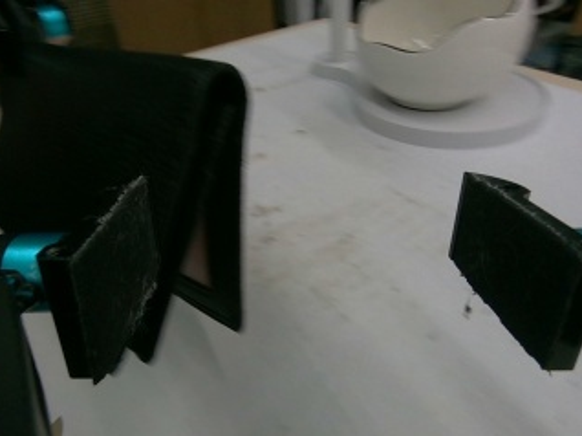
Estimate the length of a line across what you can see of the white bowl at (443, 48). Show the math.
True span ≈ 12.3 cm
Opposite edges: (359, 54), (522, 54)
Span in the image = 522 - 359 = 163 px
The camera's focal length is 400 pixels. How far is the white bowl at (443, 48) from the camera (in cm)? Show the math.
Depth = focal length · true span / span in the image = 400 · 12.3 / 163 = 30.2 cm
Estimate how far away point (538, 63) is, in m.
2.095
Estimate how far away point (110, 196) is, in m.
0.090
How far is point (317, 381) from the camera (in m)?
0.176
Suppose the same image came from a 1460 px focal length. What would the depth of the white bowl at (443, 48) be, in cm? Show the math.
Depth = focal length · true span / span in the image = 1460 · 12.3 / 163 = 110.2 cm
